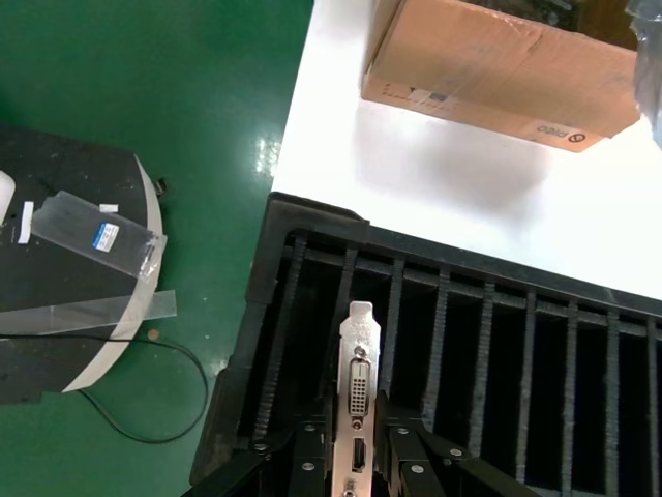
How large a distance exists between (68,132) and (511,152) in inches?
44.44

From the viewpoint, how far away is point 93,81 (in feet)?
3.74

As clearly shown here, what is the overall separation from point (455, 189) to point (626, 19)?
0.30 meters

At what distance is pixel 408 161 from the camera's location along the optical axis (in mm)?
493

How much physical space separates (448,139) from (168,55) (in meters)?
1.04

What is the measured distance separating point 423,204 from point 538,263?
0.16 m

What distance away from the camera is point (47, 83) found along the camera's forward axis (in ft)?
3.66

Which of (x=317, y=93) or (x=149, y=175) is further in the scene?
(x=149, y=175)

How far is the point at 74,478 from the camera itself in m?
0.94

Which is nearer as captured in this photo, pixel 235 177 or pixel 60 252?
pixel 60 252

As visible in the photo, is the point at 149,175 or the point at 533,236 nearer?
the point at 533,236

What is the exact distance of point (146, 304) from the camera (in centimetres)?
82.2

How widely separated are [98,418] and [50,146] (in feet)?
2.08

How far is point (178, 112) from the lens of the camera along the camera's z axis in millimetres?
1168

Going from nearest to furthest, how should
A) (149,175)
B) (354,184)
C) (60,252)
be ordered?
(354,184), (60,252), (149,175)

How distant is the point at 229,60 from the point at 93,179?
61.6 centimetres

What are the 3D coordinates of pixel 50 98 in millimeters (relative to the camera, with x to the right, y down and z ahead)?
(-782, -420, 1107)

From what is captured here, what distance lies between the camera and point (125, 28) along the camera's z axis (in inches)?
47.08

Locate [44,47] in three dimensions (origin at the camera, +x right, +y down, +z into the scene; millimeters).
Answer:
(-818, -579, 1138)

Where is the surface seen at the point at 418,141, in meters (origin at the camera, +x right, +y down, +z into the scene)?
(0.106, -0.136, 0.502)

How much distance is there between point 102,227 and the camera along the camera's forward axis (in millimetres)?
826

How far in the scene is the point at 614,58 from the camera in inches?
15.04

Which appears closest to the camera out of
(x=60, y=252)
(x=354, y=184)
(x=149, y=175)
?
(x=354, y=184)
